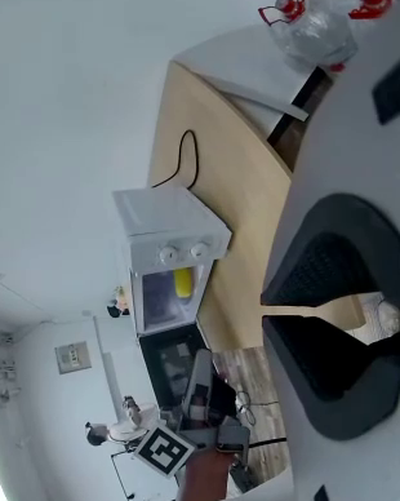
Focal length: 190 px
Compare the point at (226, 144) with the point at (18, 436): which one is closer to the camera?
point at (226, 144)

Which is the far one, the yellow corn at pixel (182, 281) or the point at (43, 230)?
point at (43, 230)

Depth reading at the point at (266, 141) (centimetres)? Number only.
38.9

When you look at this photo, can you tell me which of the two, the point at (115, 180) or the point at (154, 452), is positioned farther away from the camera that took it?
point at (115, 180)

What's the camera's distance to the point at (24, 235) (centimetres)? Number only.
102.8

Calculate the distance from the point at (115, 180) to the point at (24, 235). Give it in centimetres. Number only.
73.6

